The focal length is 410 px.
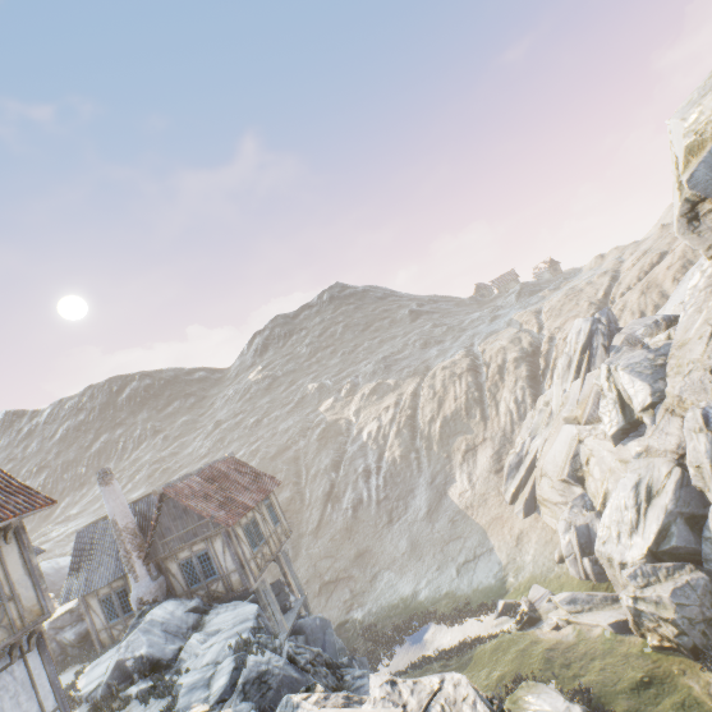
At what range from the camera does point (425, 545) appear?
35.6 meters

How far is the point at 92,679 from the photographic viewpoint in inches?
660

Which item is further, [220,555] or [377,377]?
[377,377]

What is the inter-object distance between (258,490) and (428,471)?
24.3 metres

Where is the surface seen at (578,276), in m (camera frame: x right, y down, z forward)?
(37.67, -13.41, 68.23)

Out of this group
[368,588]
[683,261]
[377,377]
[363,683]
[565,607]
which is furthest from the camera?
[377,377]

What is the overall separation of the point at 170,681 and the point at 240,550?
658 centimetres

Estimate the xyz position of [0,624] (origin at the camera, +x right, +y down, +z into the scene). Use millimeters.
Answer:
(-9436, 7127, 11258)

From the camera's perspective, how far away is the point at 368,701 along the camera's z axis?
8044 millimetres

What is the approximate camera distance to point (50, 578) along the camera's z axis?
144 feet

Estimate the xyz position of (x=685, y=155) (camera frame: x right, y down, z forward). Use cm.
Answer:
(1655, -1006, 1995)

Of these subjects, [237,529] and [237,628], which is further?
[237,529]

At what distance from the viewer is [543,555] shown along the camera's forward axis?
26953mm

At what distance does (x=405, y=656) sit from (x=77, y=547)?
20207 mm

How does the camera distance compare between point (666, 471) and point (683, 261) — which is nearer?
point (666, 471)

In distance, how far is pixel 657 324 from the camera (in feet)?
86.0

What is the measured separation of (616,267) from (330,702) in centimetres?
6189

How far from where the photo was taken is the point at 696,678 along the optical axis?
1474 cm

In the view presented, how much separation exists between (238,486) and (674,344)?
86.8 ft

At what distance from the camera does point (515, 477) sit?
115ft

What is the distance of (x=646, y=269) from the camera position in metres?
44.8

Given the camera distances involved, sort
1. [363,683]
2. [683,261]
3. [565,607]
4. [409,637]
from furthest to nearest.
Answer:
[683,261], [409,637], [565,607], [363,683]

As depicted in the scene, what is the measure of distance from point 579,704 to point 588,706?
338mm
